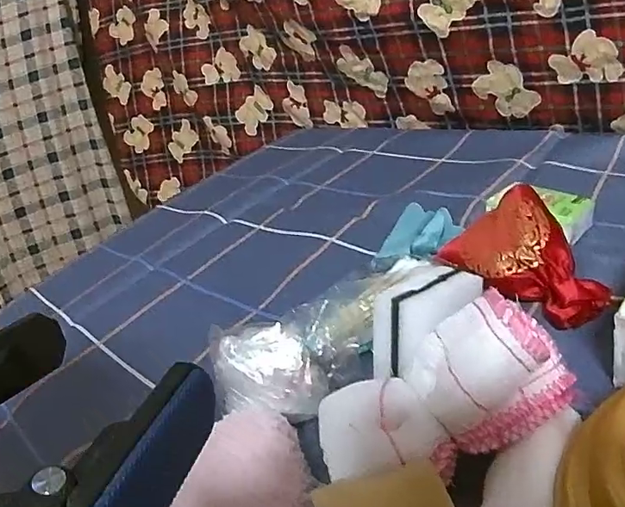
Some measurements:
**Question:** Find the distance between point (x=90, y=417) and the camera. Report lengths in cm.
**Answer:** The depth is 30 centimetres.

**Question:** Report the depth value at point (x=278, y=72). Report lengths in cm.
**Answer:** It's 75 centimetres away.

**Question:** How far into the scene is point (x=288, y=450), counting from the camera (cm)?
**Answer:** Approximately 21 centimetres.

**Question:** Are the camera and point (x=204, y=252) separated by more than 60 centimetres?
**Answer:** No

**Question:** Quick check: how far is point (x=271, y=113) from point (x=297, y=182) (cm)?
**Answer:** Looks like 28 centimetres.

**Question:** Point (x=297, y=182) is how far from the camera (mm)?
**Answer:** Estimated at 565 millimetres.

